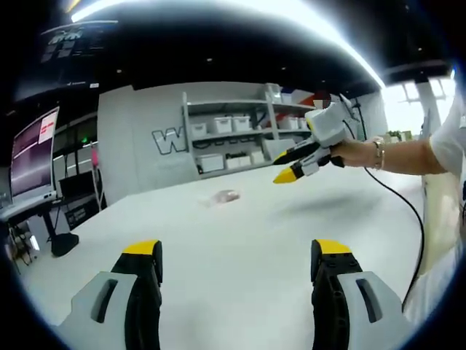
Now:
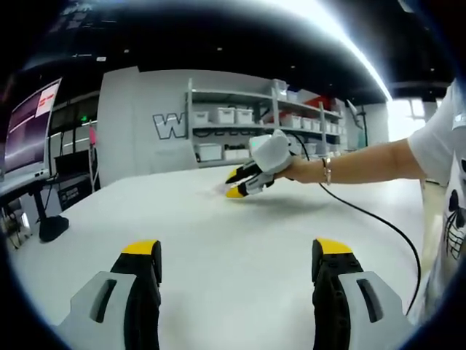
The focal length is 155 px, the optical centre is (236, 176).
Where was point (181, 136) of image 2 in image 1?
[182, 150]
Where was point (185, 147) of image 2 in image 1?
[186, 160]
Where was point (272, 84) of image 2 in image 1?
[265, 89]
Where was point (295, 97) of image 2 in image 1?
[289, 98]
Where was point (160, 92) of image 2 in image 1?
[157, 109]
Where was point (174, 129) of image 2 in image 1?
[174, 143]
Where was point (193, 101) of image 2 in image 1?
[189, 114]
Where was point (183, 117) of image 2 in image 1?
[182, 131]
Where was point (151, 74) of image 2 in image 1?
[145, 91]
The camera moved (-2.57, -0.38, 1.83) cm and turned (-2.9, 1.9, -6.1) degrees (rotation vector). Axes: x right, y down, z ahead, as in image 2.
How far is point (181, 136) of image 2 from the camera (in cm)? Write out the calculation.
Same point in image 1: (182, 150)
Lens distortion: small
With the camera's turn undone = (182, 150) rotated by (2.9, -1.9, 6.1) degrees = (179, 135)
Parallax in x = 179 - 181 = -2 px, too small to triangulate
Depth by eye: about 278.6 cm
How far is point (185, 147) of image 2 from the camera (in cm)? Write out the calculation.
Same point in image 1: (186, 160)
Lens distortion: small
With the camera's turn undone = (186, 160) rotated by (2.9, -1.9, 6.1) degrees = (182, 146)
Parallax in x = 182 - 185 = -3 px, too small to triangulate
Depth by eye: about 141.6 cm
